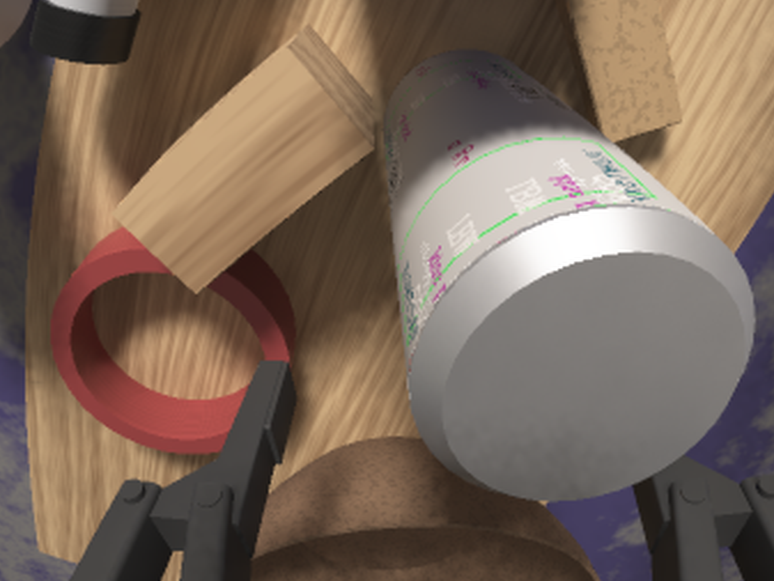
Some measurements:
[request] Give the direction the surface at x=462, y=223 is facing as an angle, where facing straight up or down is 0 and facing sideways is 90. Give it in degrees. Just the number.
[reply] 90
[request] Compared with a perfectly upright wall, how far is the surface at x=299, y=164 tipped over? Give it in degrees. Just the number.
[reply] 90
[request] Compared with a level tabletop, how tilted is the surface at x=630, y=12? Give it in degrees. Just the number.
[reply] 0
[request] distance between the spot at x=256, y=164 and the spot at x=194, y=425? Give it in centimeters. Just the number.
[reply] 13.4
